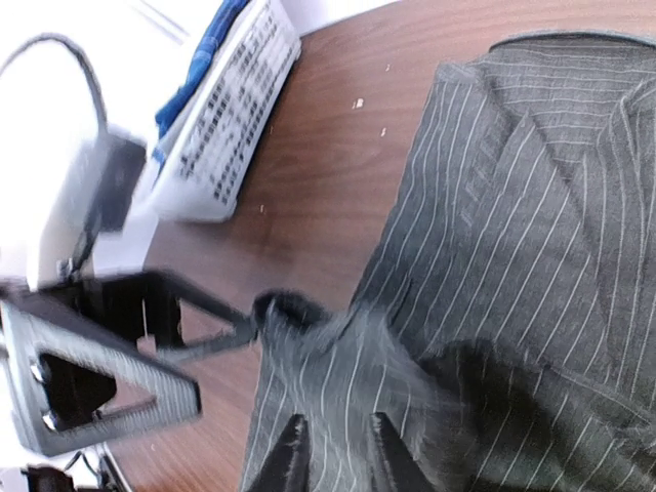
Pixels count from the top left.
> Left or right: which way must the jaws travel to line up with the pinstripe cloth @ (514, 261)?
Easy: right.
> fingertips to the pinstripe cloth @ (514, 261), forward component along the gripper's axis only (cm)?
Around 7.8 cm forward.
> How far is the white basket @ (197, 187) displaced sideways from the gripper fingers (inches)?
About 5.3 in to the left.
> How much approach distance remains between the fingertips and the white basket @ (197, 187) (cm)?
25.3 cm along the approach axis.
